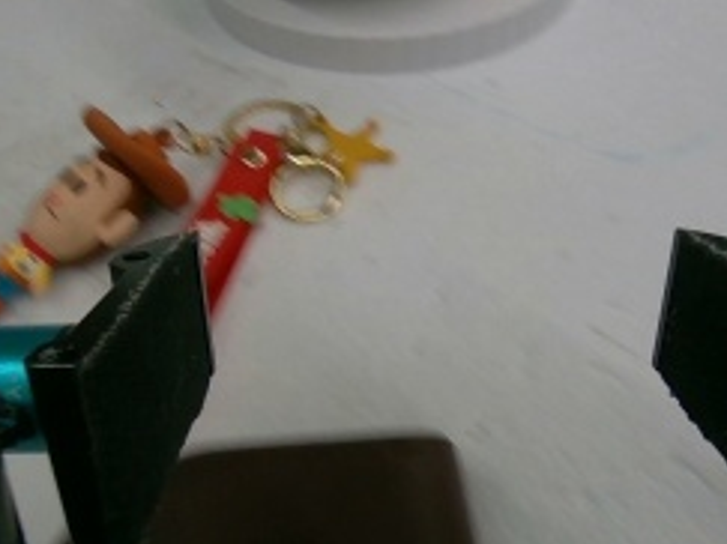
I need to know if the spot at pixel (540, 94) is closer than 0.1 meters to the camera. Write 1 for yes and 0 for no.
0
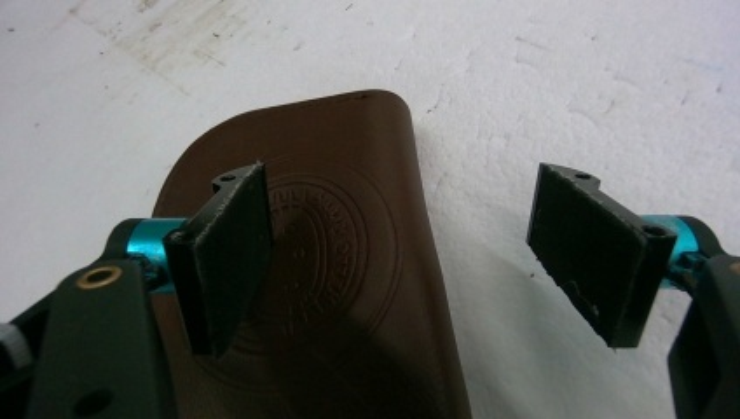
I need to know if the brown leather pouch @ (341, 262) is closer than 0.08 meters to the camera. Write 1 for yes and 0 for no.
0
